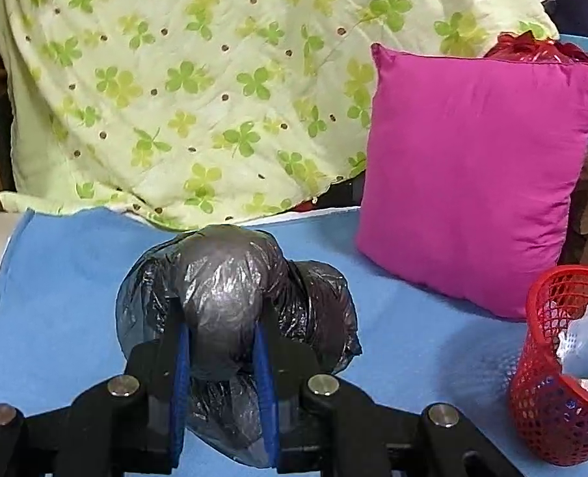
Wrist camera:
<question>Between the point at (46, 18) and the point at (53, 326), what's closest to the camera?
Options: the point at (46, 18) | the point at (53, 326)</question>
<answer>the point at (53, 326)</answer>
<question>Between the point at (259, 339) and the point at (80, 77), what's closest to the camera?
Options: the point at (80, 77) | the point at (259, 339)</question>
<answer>the point at (259, 339)</answer>
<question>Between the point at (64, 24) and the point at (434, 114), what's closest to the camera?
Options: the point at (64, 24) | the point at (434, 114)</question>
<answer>the point at (434, 114)</answer>
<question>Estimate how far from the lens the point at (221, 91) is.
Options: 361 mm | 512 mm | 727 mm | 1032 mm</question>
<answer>1032 mm</answer>
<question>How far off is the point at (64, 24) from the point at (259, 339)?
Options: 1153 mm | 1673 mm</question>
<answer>1153 mm</answer>
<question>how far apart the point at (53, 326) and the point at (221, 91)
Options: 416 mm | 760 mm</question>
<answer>760 mm</answer>
